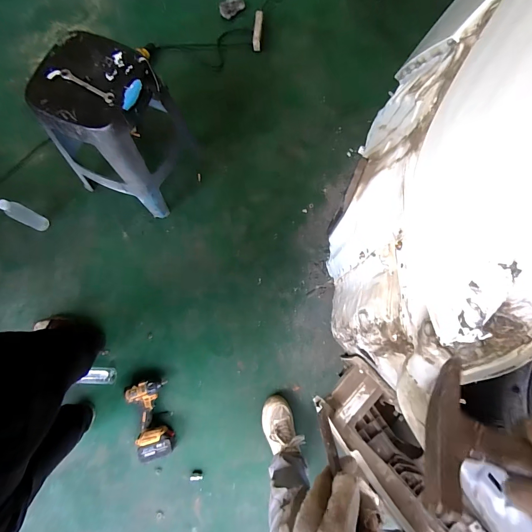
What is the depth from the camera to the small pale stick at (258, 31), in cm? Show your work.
Opposite edges: (259, 10), (255, 52)
True span parallel to the image plane ≈ 19.3 cm
Span in the image = √((259 - 255)² + (52 - 10)²) = 42 px
Focal length ≈ 320 px
Distance = focal length · true span / span in the image = 320 · 19.3 / 42 = 147.0 cm
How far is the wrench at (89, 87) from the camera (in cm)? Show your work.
Opposite edges: (61, 70), (114, 101)
True span parallel to the image plane ≈ 16.6 cm
Span in the image = √((114 - 61)² + (101 - 70)²) = 61 px
Distance = focal length · true span / span in the image = 320 · 16.6 / 61 = 87.1 cm
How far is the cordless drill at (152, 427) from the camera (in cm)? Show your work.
Opposite edges: (143, 381), (157, 458)
True span parallel to the image plane ≈ 26.5 cm
Span in the image = √((157 - 143)² + (458 - 381)²) = 78 px
Distance = focal length · true span / span in the image = 320 · 26.5 / 78 = 108.7 cm
